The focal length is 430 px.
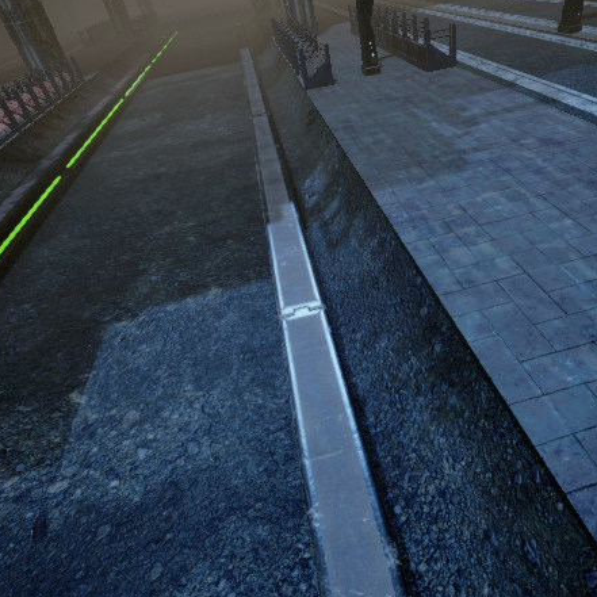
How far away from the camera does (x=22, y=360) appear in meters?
7.82

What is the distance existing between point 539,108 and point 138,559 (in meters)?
11.0

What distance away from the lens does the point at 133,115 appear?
1975cm

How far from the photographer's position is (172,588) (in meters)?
4.65

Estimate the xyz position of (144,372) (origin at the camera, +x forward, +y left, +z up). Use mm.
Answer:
(6979, 2281, -1073)

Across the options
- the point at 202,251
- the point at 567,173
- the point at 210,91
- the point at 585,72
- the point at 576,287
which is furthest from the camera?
the point at 210,91

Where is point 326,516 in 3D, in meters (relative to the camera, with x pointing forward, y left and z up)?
(4.04, -0.28, -1.89)

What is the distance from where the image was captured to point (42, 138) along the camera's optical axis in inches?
658

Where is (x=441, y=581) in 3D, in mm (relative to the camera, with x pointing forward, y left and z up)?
(3998, -1295, -2472)

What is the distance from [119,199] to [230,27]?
38.1 metres

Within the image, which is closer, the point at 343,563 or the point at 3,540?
the point at 343,563

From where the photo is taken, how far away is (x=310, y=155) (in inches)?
453

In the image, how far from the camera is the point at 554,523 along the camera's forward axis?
345 cm

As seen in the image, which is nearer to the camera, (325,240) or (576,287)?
(576,287)

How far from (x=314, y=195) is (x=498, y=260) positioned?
210 inches

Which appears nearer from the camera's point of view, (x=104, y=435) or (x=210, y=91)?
(x=104, y=435)

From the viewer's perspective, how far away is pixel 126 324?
7994 millimetres

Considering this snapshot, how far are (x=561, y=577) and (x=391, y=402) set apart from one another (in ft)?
7.76

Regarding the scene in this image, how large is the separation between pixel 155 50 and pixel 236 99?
667 inches

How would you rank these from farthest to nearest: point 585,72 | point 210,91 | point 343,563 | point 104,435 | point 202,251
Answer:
point 210,91
point 585,72
point 202,251
point 104,435
point 343,563

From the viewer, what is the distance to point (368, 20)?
13.0 meters

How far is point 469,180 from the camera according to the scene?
23.9ft

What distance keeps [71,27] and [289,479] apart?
75.8 meters
